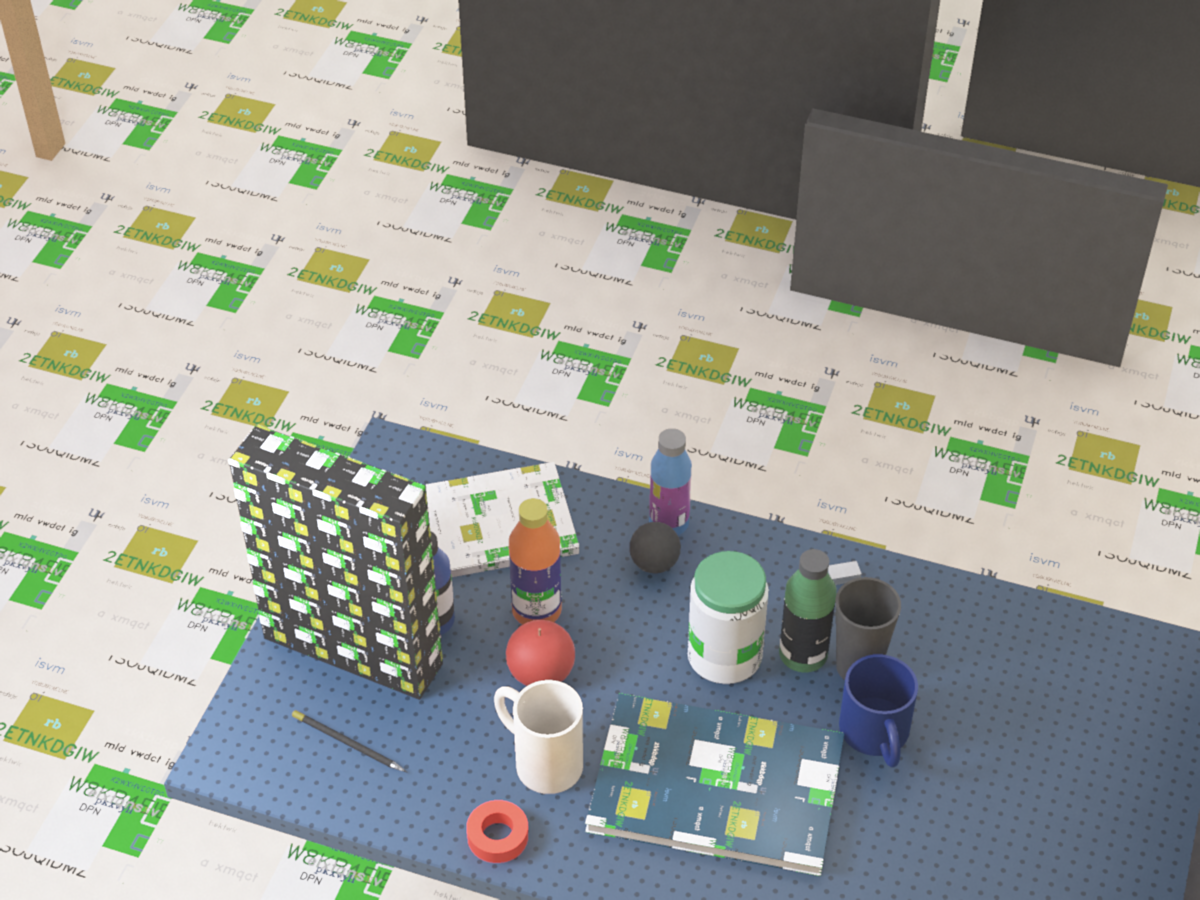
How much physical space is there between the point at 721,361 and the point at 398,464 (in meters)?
1.111

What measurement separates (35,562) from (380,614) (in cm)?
121.2

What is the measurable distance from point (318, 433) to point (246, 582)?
12.23 inches

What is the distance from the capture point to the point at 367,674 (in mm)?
2225

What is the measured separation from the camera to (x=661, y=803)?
2.112 metres

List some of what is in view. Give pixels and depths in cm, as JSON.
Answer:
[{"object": "cup", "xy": [864, 620], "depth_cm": 222.3}, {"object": "ball", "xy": [655, 547], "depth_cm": 228.8}]

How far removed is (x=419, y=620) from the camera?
2.135m

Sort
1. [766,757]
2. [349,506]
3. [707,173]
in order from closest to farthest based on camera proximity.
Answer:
[349,506] → [766,757] → [707,173]

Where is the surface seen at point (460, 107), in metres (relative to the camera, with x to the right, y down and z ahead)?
(-0.257, -0.631, 3.883)

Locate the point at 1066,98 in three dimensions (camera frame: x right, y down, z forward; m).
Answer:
(0.815, -0.614, 3.687)

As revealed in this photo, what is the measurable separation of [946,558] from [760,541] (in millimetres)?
883

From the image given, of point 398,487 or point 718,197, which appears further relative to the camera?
point 718,197

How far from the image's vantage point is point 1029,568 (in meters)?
3.158

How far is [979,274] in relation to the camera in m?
3.388

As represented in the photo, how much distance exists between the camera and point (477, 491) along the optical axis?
7.844ft

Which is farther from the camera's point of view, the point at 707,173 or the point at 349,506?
the point at 707,173

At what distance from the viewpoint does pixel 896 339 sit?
3481mm

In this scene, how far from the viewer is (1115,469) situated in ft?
10.793
